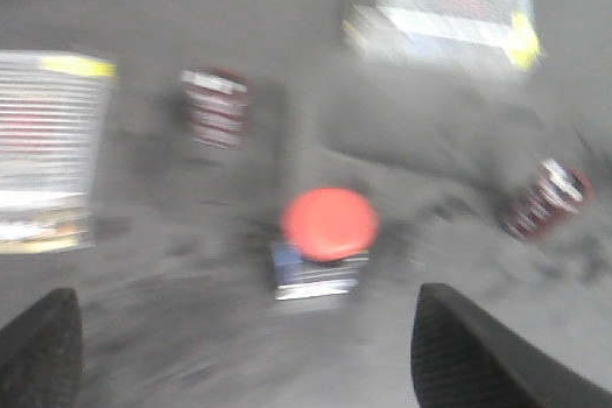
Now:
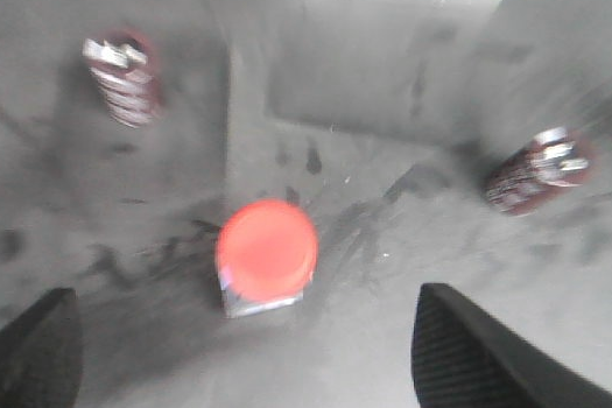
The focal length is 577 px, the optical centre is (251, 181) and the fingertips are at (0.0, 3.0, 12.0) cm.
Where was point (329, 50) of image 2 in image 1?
[378, 102]
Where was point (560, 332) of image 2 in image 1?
[564, 339]
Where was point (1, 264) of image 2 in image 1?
[102, 241]
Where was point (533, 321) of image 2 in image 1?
[541, 327]
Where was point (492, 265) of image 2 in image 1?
[507, 278]
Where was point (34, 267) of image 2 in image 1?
[129, 246]
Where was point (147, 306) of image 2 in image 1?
[217, 284]
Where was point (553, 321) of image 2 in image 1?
[558, 329]
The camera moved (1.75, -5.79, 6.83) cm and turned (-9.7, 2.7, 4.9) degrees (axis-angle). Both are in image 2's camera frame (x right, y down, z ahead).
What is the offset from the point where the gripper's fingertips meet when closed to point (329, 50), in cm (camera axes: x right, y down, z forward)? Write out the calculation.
Same point in image 1: (378, 102)
Lens distortion: small
With the camera's turn undone = (378, 102) rotated by (9.7, -2.7, -4.9) degrees = (343, -9)
Shift in y = -9 - 50 = -59 px
Pixels from centre = -9 - 181 = -190 px
Depth = (focal length * move down - pixels from centre * move ahead) / shift = (577 * (-5.79) - (-190) * 6.83) / (-59) = (-3340.83 - (-1297.7)) / (-59) = -2043.13 / (-59) = 34.6 cm
Right of the camera = (x - centre x) * depth / focal length = (329 - 251) * 34.6 / 577 = 4.7 cm
Down from the camera = (y - centre y) * depth / focal length = (50 - 181) * 34.6 / 577 = -7.9 cm
Offset = (right, down, depth) - fingertips = (4.7, -7.9, 34.6) - (0.0, 3.0, 12.0) = (4.7, -10.9, 22.6) cm
Between the fingers? no
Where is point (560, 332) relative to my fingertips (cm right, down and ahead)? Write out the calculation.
Same point in image 1: (564, 339)
Lens distortion: small
With the camera's turn undone = (564, 339) rotated by (9.7, -2.7, -4.9) degrees = (529, 211)
Shift in y = 211 - 332 = -121 px
Pixels from centre = 211 - 181 = 30 px
Depth = (focal length * move down - pixels from centre * move ahead) / shift = (577 * (-5.79) - 30 * 6.83) / (-121) = (-3340.83 - 204.9) / (-121) = -3545.73 / (-121) = 29.3 cm
Right of the camera ≈ 15.5 cm
Down from the camera ≈ 7.6 cm
Offset = (right, down, depth) - fingertips = (15.5, 7.6, 29.3) - (0.0, 3.0, 12.0) = (15.5, 4.6, 17.3) cm
Between the fingers? no
